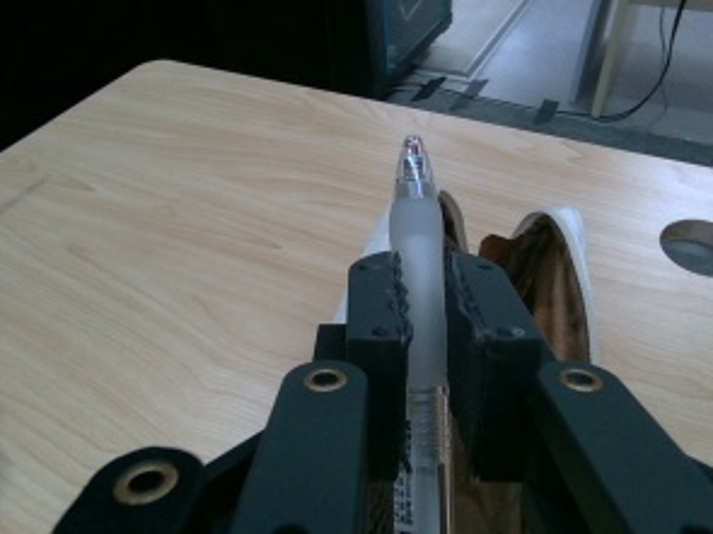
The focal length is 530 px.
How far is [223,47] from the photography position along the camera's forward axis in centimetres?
135.9

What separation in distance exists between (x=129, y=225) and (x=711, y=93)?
1721 mm

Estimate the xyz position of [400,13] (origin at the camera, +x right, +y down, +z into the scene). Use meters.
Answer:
(0.131, -0.755, 1.551)

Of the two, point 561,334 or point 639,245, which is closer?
point 561,334

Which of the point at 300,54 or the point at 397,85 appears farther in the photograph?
the point at 397,85

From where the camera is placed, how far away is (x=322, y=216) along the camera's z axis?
36.8 centimetres

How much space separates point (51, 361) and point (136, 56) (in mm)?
1083

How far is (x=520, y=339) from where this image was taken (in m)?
0.075

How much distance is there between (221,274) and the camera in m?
0.341

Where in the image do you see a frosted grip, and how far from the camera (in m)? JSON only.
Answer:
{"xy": [419, 235], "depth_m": 0.110}

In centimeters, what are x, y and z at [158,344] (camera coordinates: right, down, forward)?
(-11.4, 4.5, 30.8)

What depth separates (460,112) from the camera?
5.159ft

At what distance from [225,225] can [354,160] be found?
111 millimetres

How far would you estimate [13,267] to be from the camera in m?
0.369

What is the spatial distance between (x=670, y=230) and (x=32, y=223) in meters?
0.449

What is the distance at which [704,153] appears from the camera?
4.348 ft

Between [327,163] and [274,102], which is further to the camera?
[274,102]

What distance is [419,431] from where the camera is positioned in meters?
0.095
